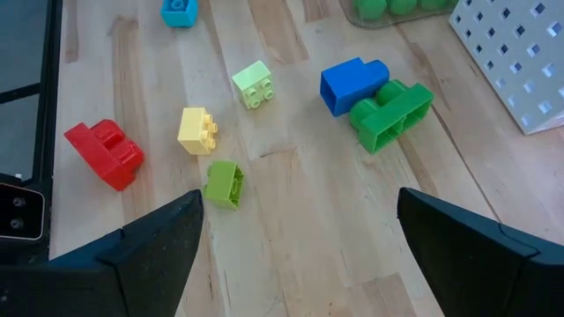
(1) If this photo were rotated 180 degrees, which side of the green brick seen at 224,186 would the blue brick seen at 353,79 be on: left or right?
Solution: left
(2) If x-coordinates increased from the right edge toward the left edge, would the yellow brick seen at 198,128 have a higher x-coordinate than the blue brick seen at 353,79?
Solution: yes
